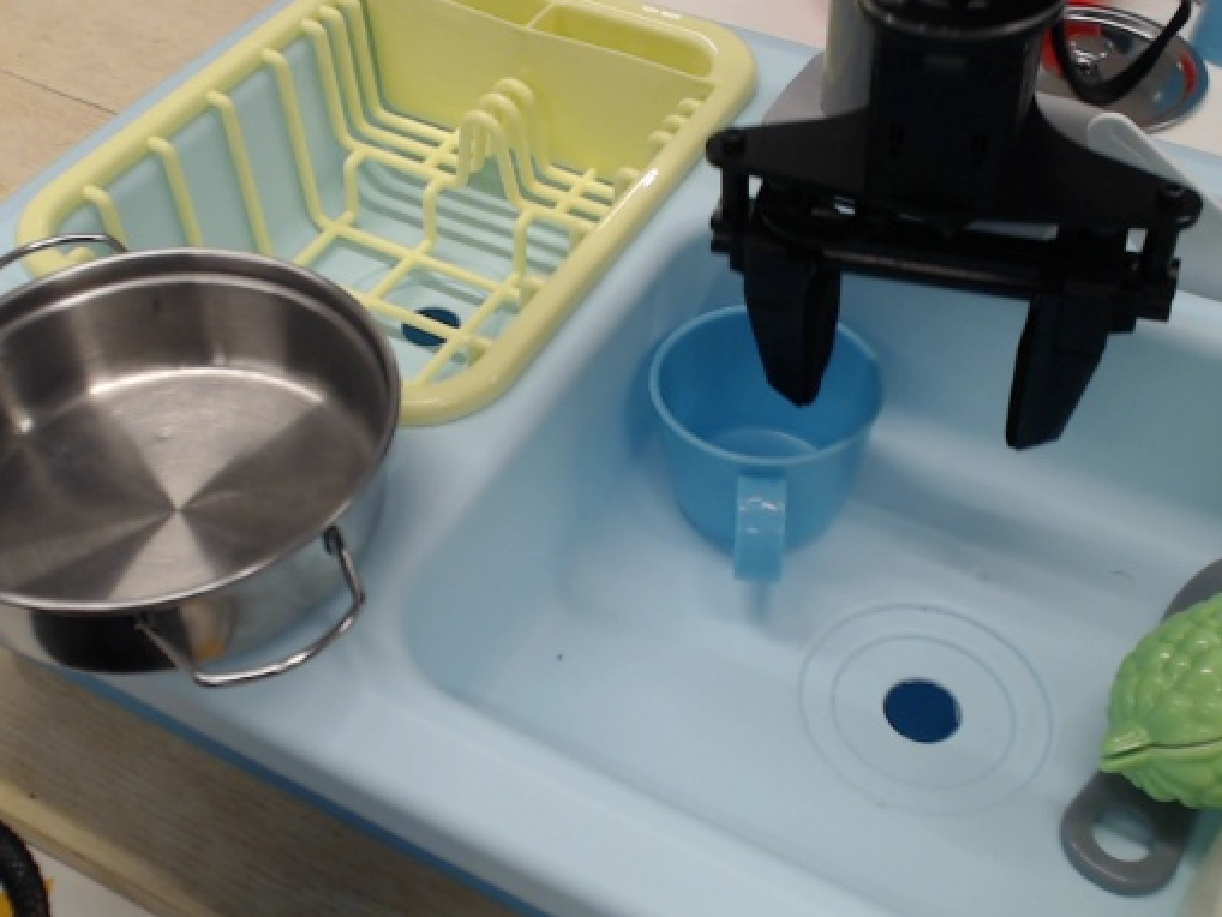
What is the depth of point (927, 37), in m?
0.263
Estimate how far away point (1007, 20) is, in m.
0.262
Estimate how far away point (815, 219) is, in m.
0.326
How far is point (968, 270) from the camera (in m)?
0.316
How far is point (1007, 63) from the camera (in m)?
0.272
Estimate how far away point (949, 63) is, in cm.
27.5
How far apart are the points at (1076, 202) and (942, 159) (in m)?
0.030
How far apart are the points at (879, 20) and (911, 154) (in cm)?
3.3
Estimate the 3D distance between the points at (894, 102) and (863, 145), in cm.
2.9
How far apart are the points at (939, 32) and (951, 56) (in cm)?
1.3
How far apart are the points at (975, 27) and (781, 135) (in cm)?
6.5
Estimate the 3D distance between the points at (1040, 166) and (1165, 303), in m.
0.039
